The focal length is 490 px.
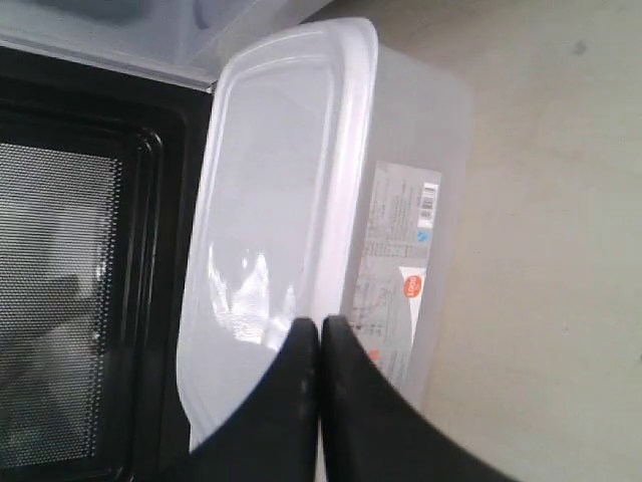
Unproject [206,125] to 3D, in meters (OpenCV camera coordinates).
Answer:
(-0.091, -0.076, 0.397)

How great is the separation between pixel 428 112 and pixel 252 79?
0.294 ft

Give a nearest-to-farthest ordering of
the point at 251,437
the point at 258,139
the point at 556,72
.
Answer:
the point at 251,437, the point at 556,72, the point at 258,139

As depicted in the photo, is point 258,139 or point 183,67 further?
point 183,67

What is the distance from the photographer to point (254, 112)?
22.4 cm

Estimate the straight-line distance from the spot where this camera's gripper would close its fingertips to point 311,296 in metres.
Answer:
0.04

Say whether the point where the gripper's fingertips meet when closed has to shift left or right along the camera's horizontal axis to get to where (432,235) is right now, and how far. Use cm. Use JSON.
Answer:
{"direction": "right", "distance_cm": 4.4}

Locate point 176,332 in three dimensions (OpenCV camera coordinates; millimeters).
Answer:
(-108, 86, 376)

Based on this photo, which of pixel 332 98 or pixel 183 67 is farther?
pixel 183 67

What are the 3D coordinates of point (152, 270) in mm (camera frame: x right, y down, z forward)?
(-126, 39, 377)

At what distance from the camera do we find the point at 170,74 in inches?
14.91

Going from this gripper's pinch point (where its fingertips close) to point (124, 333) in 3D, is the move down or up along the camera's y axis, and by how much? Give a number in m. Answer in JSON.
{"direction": "down", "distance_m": 0.053}

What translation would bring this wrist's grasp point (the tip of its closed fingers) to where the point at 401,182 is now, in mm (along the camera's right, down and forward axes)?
(29, -45, 50)

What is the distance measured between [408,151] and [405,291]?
0.05m

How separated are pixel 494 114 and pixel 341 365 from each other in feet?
0.44

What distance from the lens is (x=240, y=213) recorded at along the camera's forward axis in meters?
0.23

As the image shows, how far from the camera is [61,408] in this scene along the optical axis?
1.148 feet

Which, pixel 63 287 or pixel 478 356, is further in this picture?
pixel 63 287

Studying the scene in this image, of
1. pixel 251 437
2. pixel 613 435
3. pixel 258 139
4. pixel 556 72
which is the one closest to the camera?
pixel 251 437

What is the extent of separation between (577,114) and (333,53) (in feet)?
0.27

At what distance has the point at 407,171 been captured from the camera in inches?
6.75

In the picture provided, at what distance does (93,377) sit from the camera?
36.1 cm

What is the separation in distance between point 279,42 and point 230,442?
6.75 inches

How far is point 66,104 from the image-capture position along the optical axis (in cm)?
34.8

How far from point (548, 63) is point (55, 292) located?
1.110 feet

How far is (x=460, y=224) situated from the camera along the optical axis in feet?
0.65

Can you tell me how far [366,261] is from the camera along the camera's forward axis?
0.17 metres
